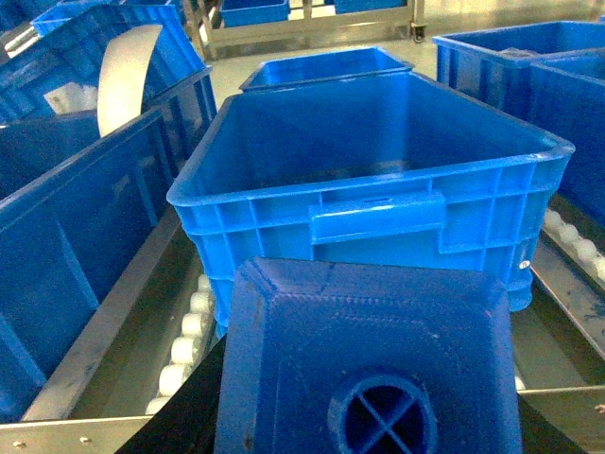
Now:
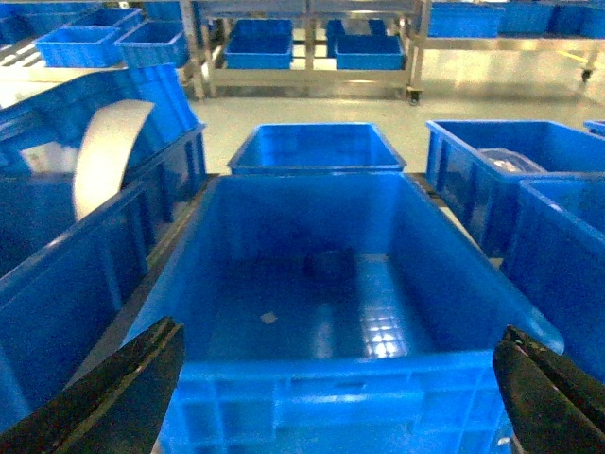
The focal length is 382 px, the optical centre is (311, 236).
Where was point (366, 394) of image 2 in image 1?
[392, 205]
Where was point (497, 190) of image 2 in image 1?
[509, 78]
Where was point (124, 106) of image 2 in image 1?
[133, 33]
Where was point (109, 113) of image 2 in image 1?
[120, 41]
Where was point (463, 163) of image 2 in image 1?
[473, 65]
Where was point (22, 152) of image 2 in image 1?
[45, 96]
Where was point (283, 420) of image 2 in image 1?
[319, 237]
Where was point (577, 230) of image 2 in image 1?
[591, 88]
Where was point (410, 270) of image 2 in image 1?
[427, 162]
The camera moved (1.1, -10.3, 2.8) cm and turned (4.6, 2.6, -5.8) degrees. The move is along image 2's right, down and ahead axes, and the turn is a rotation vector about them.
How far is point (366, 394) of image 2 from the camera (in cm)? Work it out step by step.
In image 1: (392, 205)
Lens distortion: small
With the camera's turn undone = (392, 205) rotated by (-4.6, -2.6, 5.8) degrees = (375, 243)
Parallax in y = 243 − 394 = -151 px
Pixels from centre = 243 − 236 = 7 px
Depth = (focal length × move down − pixels from centre × move ahead) / parallax = (382 × (-10.3) − 7 × 2.8) / (-151) = (-3934.6 − 19.6) / (-151) = -3954.2 / (-151) = 26.2 cm
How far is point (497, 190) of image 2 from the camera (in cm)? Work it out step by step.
In image 1: (509, 78)
Lens distortion: small
With the camera's turn undone = (509, 78) rotated by (-4.6, -2.6, 5.8) degrees = (495, 135)
Parallax in y = 135 − 190 = -55 px
Pixels from centre = 135 − 236 = -101 px
Depth = (focal length × move down − pixels from centre × move ahead) / parallax = (382 × (-10.3) − (-101) × 2.8) / (-55) = (-3934.6 − (-282.8)) / (-55) = -3651.8 / (-55) = 66.4 cm
